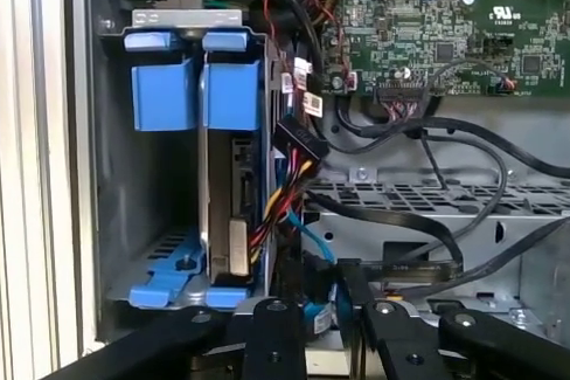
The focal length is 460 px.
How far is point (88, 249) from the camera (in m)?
0.186
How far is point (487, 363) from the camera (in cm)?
9.4
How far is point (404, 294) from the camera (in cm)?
23.0
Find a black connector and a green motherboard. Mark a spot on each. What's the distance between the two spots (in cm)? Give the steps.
Black connector: at (290, 135), depth ~ 18.4 cm
Green motherboard: at (562, 29), depth ~ 30.6 cm
Offset across the image ~ 19.7 cm
Depth offset = 30.6 - 18.4 = 12.2 cm
Straight-line distance = sqrt(offset across the image**2 + depth offset**2) = sqrt(19.7**2 + 12.2**2) = 23.2 cm
